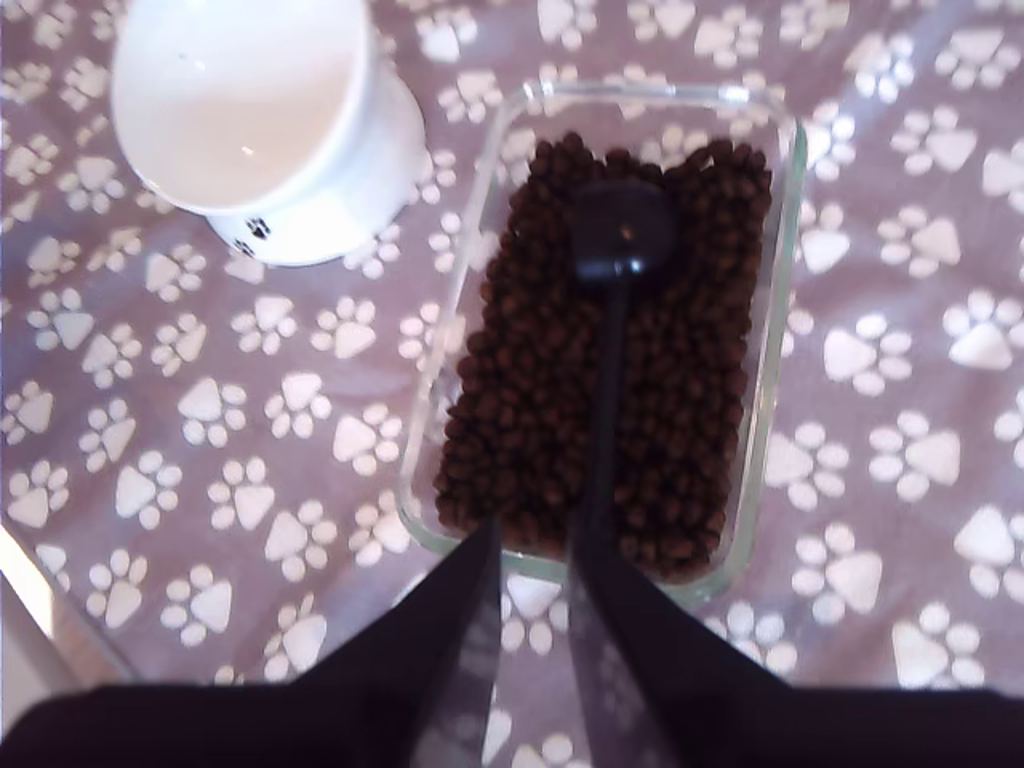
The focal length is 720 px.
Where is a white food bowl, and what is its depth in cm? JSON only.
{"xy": [242, 96], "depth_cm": 32.4}
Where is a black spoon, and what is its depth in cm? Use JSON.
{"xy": [623, 232], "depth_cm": 25.7}
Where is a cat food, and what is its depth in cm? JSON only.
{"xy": [528, 368], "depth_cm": 27.0}
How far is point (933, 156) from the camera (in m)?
0.31
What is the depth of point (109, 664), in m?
0.31
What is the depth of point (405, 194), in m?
0.35
